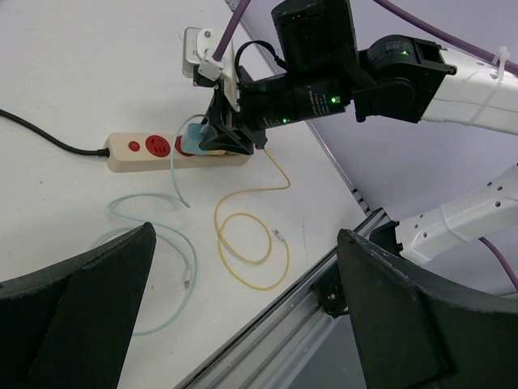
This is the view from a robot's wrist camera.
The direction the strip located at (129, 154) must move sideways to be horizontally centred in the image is right.
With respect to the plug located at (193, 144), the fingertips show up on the right side of the frame.
